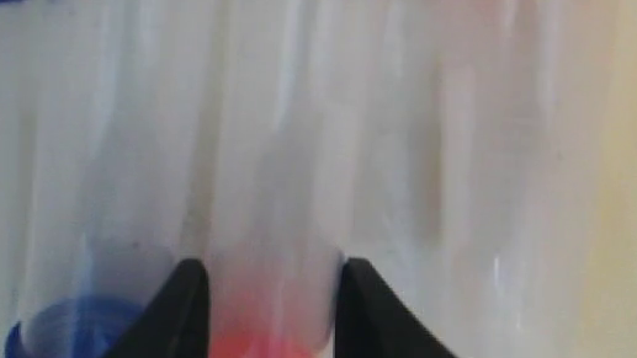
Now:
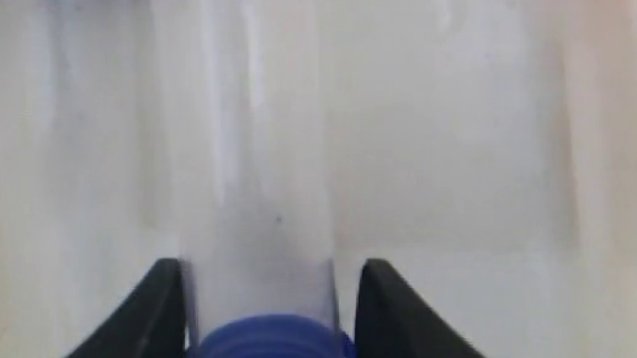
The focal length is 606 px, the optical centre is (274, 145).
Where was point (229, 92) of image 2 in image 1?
[82, 84]
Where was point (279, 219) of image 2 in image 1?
[143, 225]
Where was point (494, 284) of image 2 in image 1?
hidden
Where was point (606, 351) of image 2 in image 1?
[463, 337]
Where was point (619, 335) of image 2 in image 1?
[475, 323]
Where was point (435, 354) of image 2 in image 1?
on the gripper
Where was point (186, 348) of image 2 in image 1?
on the gripper
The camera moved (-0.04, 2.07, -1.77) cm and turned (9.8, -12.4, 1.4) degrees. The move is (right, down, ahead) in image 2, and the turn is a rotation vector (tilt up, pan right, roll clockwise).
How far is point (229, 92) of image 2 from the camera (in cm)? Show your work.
Same point in image 1: (82, 84)
Lens distortion: small
Corrected for the turn = (82, 84) rotated by (-9.8, 12.4, -1.4) degrees = (219, 192)
Shift in y = 192 − 92 = 100 px
Pixels from centre = 192 − 145 = 47 px
Depth = (focal length × move down − pixels from centre × move ahead) ÷ shift = (606 × 2.07 − 47 × (-1.77)) ÷ 100 = (1254.42 − (-83.19)) ÷ 100 = 1337.61 ÷ 100 = 13.4 cm
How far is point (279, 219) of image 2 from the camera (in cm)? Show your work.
Same point in image 1: (143, 225)
Lens distortion: small
Corrected for the turn = (143, 225) rotated by (-9.8, 12.4, -1.4) degrees = (277, 333)
Shift in y = 333 − 219 = 114 px
Pixels from centre = 333 − 145 = 188 px
Depth = (focal length × move down − pixels from centre × move ahead) ÷ shift = (606 × 2.07 − 188 × (-1.77)) ÷ 114 = (1254.42 − (-332.76)) ÷ 114 = 1587.18 ÷ 114 = 13.9 cm
